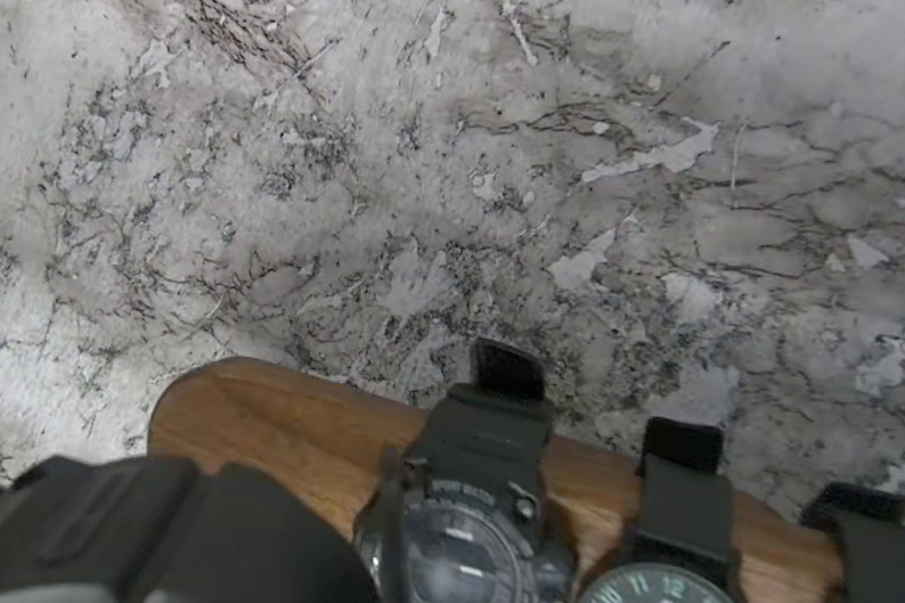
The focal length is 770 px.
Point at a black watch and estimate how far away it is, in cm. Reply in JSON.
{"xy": [487, 559], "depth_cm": 17.8}
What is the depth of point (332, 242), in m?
0.310
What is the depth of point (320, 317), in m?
0.307
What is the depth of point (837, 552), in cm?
17.5
